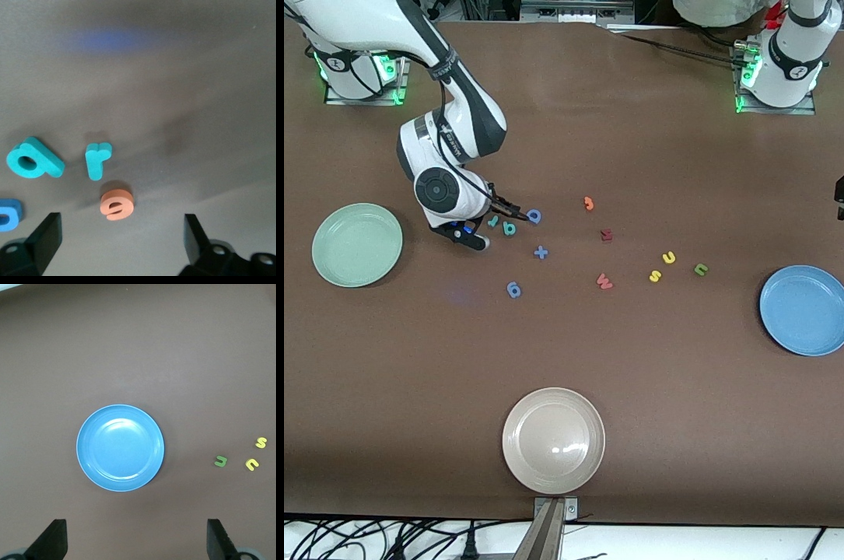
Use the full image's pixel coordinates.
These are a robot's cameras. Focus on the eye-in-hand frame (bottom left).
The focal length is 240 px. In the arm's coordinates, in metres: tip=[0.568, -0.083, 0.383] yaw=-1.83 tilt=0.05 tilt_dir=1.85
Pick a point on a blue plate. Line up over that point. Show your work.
Blue plate: at (120, 448)
Where the gripper would land: (155, 442)
Error right in the picture ≈ -0.081 m
Error up in the picture ≈ -0.014 m
Picture right, in the arm's axes = (cos(yaw), sin(yaw)) = (cos(-1.83), sin(-1.83)) = (-0.256, -0.967)
Picture up, in the arm's axes = (-sin(yaw), cos(yaw)) = (0.967, -0.256)
Move = error right * picture right + error up * picture up = -0.081 * (-0.256, -0.967) + (-0.014) * (0.967, -0.256) = (0.007, 0.082) m
Goal = tip + move = (0.568, -0.083) + (0.007, 0.082) = (0.575, -0.001) m
Length of the move = sqrt(0.007^2 + 0.082^2) = 0.082 m
Already lined up (within 0.02 m)? 0.082 >= 0.02, so no
